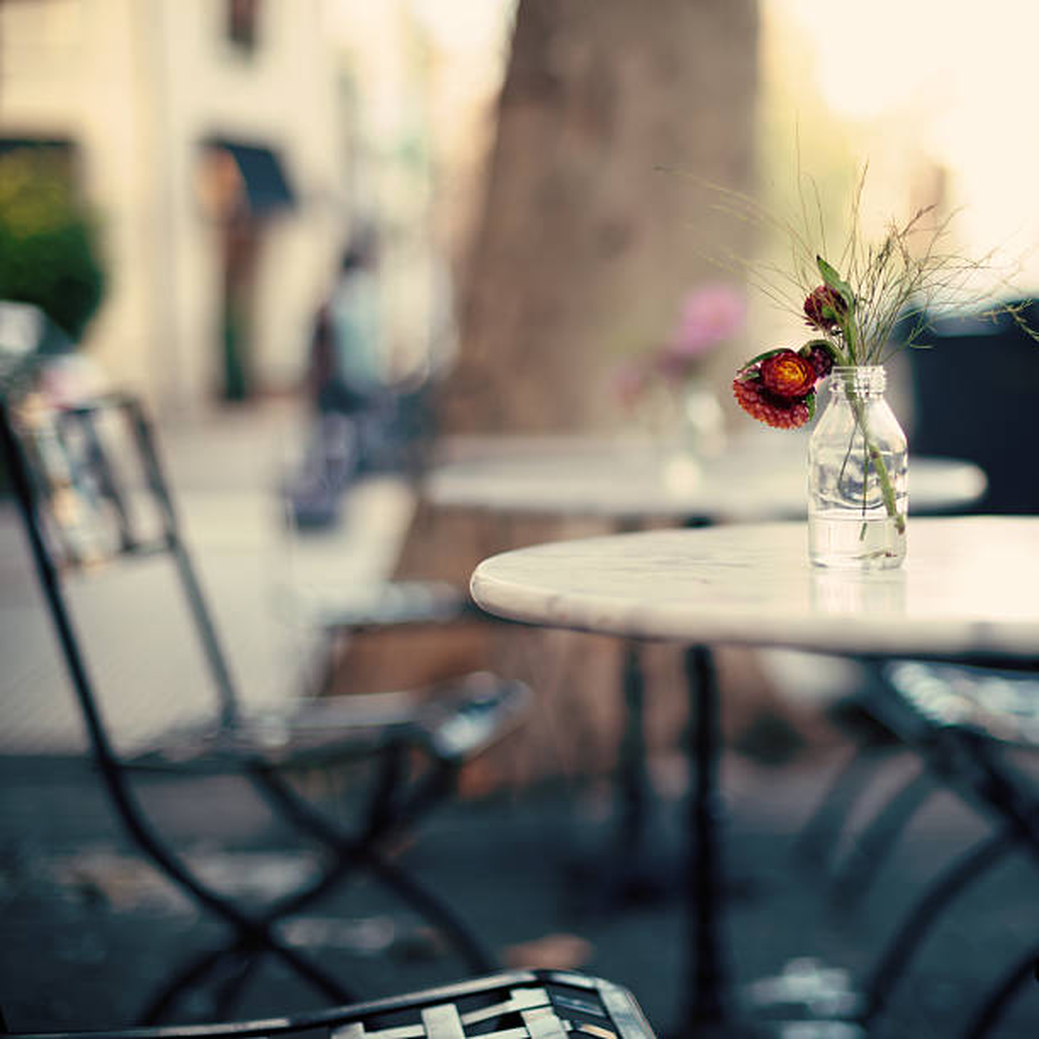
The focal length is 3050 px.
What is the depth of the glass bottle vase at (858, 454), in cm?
204.2
